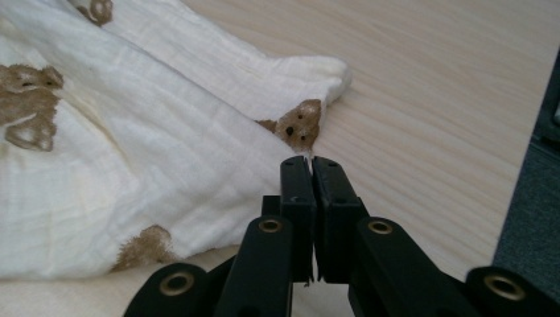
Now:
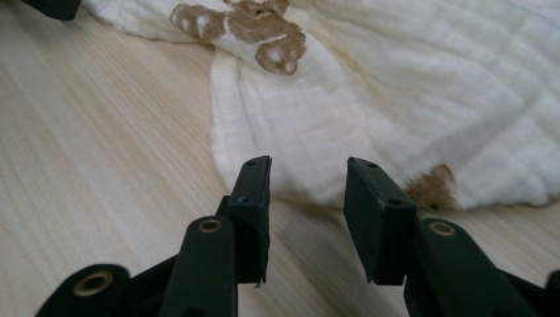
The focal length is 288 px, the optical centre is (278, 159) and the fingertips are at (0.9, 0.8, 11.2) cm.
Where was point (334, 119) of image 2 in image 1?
[87, 190]
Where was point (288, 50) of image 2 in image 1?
[39, 129]
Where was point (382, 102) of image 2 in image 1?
[131, 167]
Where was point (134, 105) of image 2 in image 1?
out of view
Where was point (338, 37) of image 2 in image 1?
[100, 106]
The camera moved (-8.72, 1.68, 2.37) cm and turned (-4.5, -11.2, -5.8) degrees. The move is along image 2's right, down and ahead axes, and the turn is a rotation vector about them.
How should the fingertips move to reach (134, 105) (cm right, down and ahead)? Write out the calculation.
Match in image 1: out of view, so can't triangulate
Depth ≈ 15.1 cm
Right of the camera ≈ -7.7 cm
Down from the camera ≈ -2.9 cm
Offset = (right, down, depth) - fingertips = (-7.7, -2.9, 15.1) - (0.9, 0.8, 11.2) = (-8.6, -3.7, 3.9) cm
Between the fingers? no
